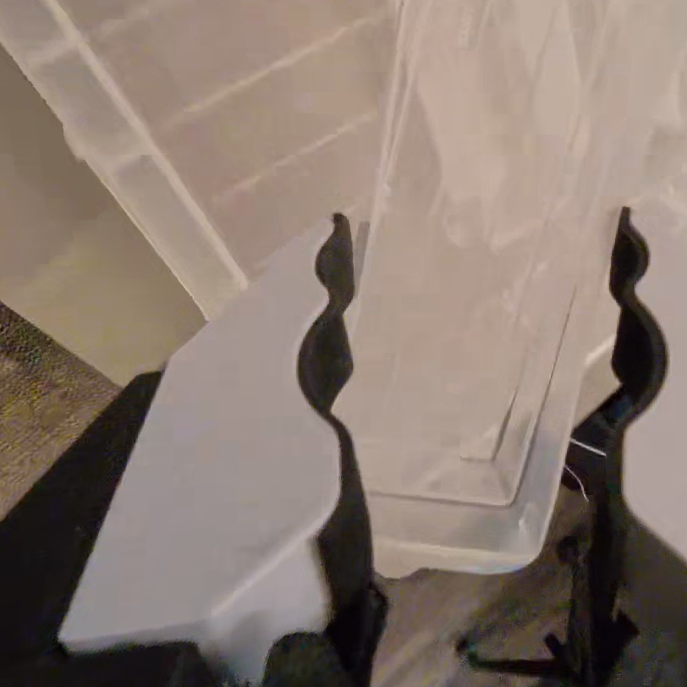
point 462,450 depth from viewpoint = 153 millimetres.
larger camera distance point 355,625 or point 189,224 = Point 355,625.
range to point 454,493 = 152 millimetres.
point 347,13 ↔ point 21,487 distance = 1054 millimetres.
front-most of point 240,145, point 21,487 = Point 240,145.
depth to point 347,13 = 253 millimetres.
straight-line distance point 454,493 to point 355,625 = 1041 millimetres.
